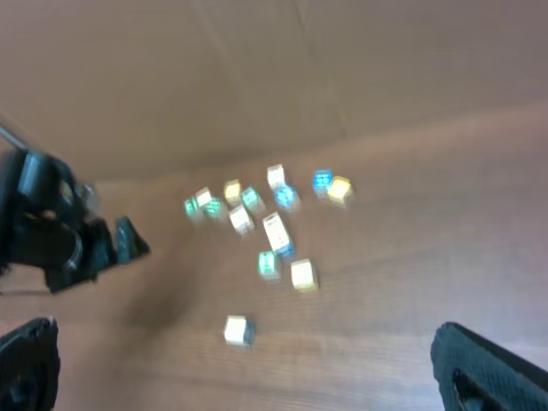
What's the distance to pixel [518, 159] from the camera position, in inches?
21in
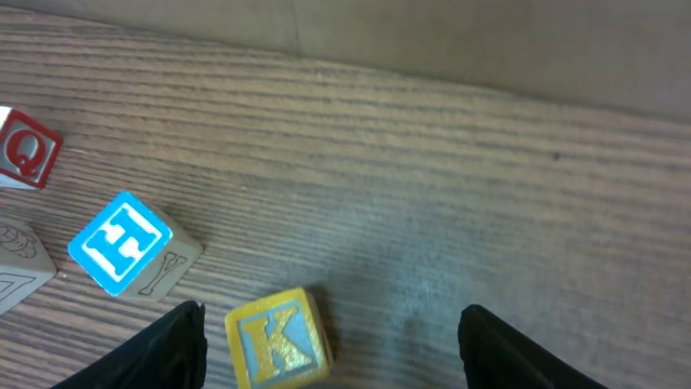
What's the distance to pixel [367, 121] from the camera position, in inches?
7in
